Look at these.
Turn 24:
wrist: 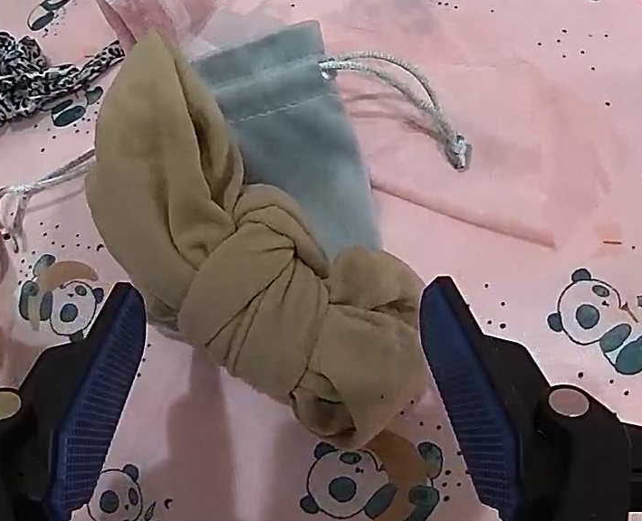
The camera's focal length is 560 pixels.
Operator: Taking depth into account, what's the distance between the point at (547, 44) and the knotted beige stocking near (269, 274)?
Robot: 136 mm.
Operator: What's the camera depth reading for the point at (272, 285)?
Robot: 117 mm.
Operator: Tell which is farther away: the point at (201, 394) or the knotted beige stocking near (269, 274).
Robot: The point at (201, 394).
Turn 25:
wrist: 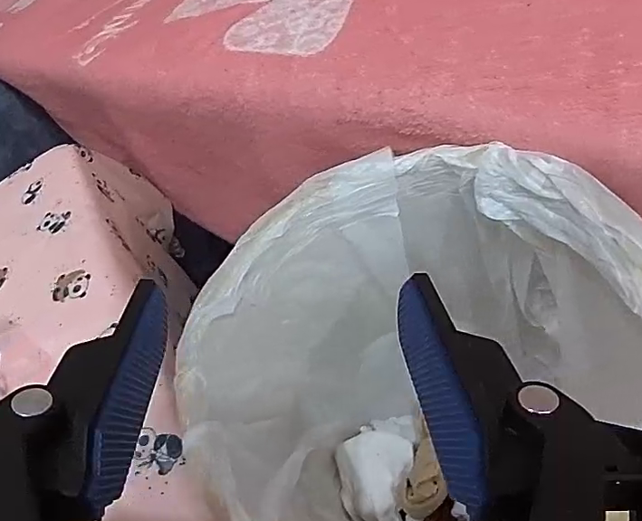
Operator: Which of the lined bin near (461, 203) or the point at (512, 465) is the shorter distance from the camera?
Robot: The point at (512, 465).
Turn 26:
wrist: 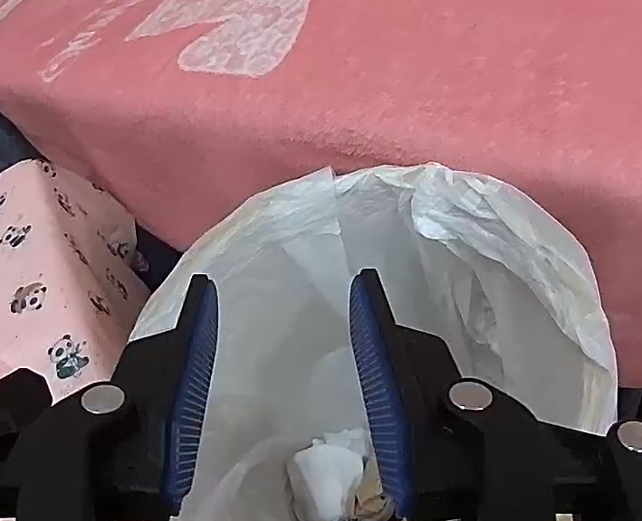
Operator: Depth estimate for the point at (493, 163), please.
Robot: 292 mm.
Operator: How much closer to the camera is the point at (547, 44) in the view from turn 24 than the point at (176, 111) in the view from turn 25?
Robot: 278 mm.
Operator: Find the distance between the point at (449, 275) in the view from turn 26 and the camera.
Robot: 346 mm.
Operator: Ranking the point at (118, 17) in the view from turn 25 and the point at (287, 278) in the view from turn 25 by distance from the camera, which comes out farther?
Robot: The point at (118, 17) in the view from turn 25.
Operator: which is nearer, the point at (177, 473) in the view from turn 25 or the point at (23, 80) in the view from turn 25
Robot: The point at (177, 473) in the view from turn 25.
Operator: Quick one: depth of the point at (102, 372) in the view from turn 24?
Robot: 93 mm.
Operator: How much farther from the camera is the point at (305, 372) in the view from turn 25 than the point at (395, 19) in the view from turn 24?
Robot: 196 mm.
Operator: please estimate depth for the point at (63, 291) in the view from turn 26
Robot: 376 mm.
